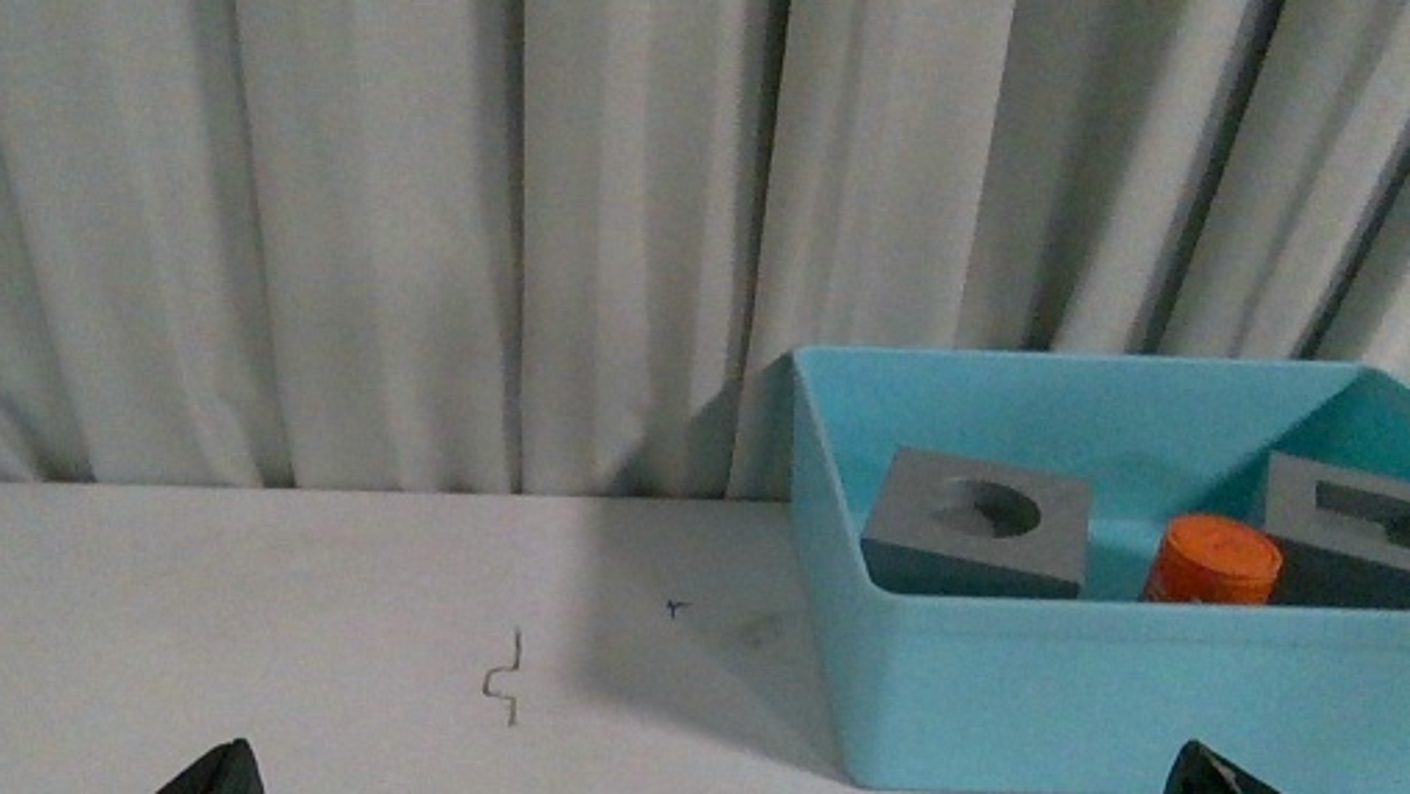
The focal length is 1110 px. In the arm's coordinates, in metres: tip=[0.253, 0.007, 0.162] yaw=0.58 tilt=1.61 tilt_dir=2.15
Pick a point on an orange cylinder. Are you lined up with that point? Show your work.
Orange cylinder: at (1214, 556)
Where the gripper would land, going straight down: below the image
Gap right in the image ≈ 0.255 m
Gap up in the image ≈ 0.314 m
Image right, in the arm's axes = (cos(yaw), sin(yaw)) = (cos(0.58), sin(0.58)) = (0.836, 0.548)
Image up, in the arm's axes = (-sin(yaw), cos(yaw)) = (-0.548, 0.836)
Move = gap right * image right + gap up * image up = 0.255 * (0.836, 0.548) + 0.314 * (-0.548, 0.836) = (0.041, 0.402) m
Goal = tip + move = (0.253, 0.007) + (0.041, 0.402) = (0.294, 0.409) m
Length of the move = sqrt(0.041^2 + 0.402^2) = 0.404 m
Lined up (within 0.02 m)? 0.404 >= 0.02, so no
